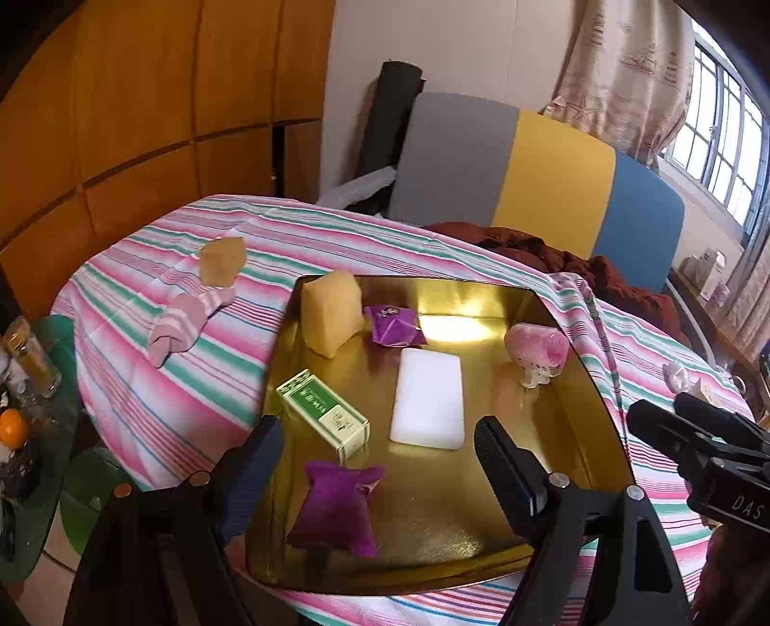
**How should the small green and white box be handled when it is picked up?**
Grip its sides gently to avoid crushing it.

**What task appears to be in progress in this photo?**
Picking up or sorting small objects.

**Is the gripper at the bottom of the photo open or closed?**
It is open.

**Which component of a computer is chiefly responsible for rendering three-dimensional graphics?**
The graphics processing unit.

**How far are the yellow sponge at x=331, y=312 and the pink hair clip at x=537, y=347 from each other, in mm? Reply in plain English.**
They're about 192 mm apart.

**Is the yellow sponge at x=331, y=312 small enough across to fit a 76 mm opening?**
Yes

